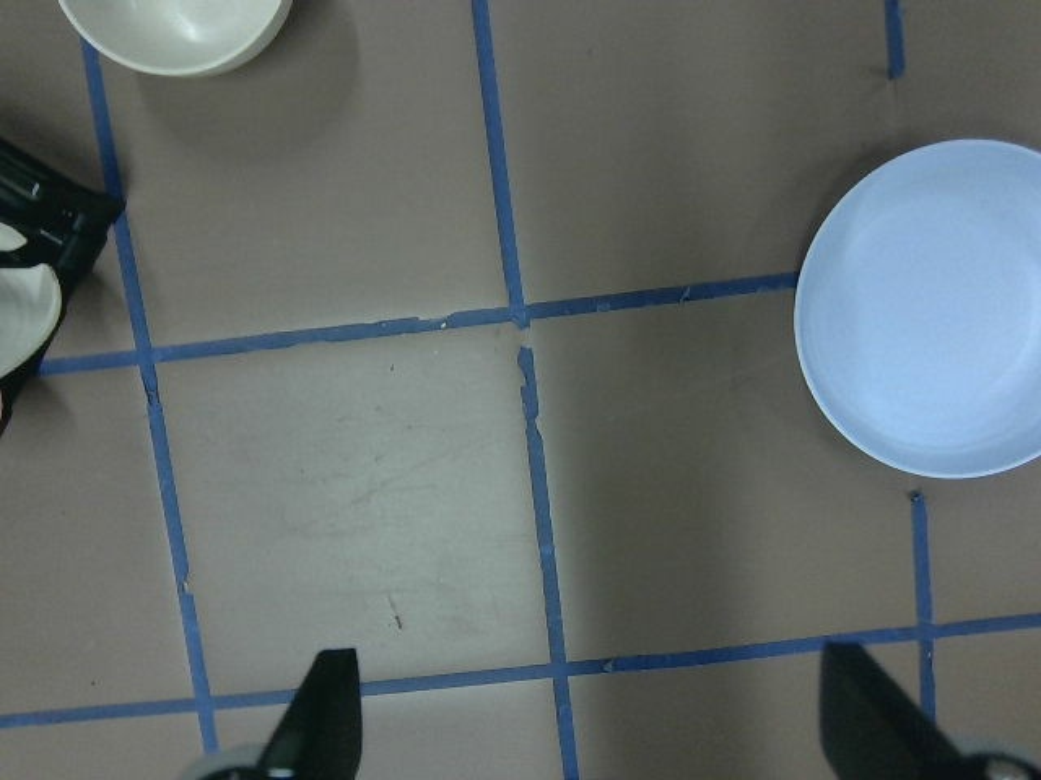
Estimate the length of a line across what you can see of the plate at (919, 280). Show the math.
True span ~ 19.1 cm
Edges: (918, 150), (918, 473)
Span in pixels = 473 - 150 = 323 px
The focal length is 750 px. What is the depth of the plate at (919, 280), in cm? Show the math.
Depth = focal length * true span / span in pixels = 750 * 19.1 / 323 = 44.3 cm
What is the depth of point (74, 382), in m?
0.484
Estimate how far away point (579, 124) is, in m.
0.459
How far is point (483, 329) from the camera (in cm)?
47.5
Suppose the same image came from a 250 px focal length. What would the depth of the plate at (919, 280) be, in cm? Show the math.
Depth = focal length * true span / span in pixels = 250 * 19.1 / 323 = 14.8 cm
